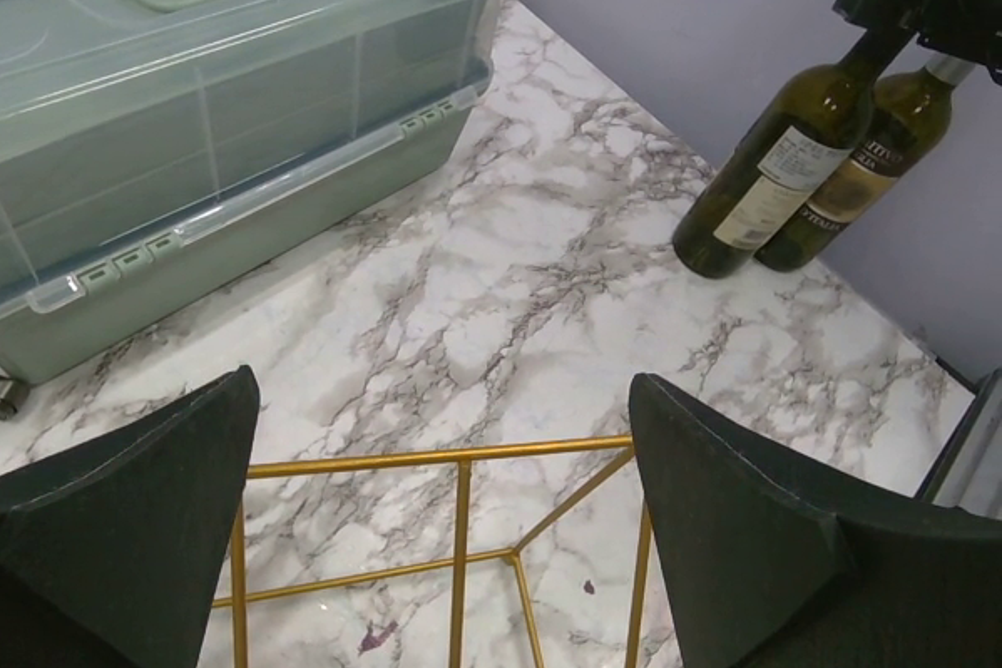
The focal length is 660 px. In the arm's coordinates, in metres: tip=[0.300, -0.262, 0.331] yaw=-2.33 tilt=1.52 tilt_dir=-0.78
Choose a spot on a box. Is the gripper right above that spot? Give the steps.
Box: pixel (168, 67)
Going straight down, the gripper lands at: (334, 641)
Error right in the image ≈ -0.128 m
Error up in the image ≈ 0.222 m
Image right, in the arm's axes = (cos(yaw), sin(yaw)) = (cos(-2.33), sin(-2.33)) = (-0.688, -0.725)
Image up, in the arm's axes = (-sin(yaw), cos(yaw)) = (0.725, -0.688)
Move = error right × image right + error up × image up = -0.128 × (-0.688, -0.725) + 0.222 × (0.725, -0.688) = (0.249, -0.060) m
New position = tip + move = (0.300, -0.262) + (0.249, -0.060) = (0.549, -0.322) m
Distance to move = √(0.249² + (-0.060)²) = 0.256 m
Lined up (within 0.02 m)? 0.256 ≥ 0.02, so no
